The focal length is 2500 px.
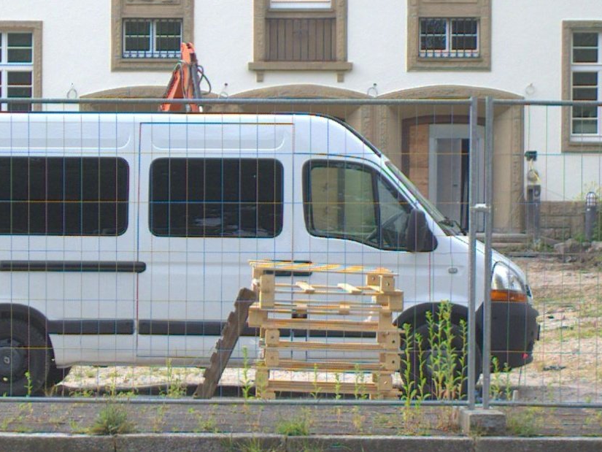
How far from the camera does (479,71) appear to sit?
49.1 m

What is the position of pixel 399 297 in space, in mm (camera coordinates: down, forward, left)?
(497, 17518, -688)

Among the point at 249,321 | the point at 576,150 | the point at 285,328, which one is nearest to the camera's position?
the point at 285,328

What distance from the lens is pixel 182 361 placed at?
2071 centimetres

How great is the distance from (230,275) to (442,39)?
1139 inches

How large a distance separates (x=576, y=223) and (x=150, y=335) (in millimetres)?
29134

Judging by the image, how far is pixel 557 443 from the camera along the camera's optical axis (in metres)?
14.8

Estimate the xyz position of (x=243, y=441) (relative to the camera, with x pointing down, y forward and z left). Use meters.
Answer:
(1.26, 14.77, 0.34)

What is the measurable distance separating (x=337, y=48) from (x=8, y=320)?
28.8 metres

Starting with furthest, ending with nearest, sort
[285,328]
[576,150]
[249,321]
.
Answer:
1. [576,150]
2. [249,321]
3. [285,328]

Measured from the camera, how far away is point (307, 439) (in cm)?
1477

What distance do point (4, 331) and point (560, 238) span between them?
27589 mm

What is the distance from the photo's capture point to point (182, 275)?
20.7 m

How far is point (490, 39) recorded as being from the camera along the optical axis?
1938 inches

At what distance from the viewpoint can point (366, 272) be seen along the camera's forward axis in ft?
58.6

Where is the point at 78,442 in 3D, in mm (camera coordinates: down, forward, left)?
(1275, 14825, 1322)

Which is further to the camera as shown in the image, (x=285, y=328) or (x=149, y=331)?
(x=149, y=331)

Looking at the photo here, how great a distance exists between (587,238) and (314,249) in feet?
94.8

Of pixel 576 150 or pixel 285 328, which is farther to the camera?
pixel 576 150

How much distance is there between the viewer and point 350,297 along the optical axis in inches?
686

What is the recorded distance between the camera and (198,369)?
2074cm

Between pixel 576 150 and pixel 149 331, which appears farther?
pixel 576 150

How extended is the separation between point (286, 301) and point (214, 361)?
3.38m
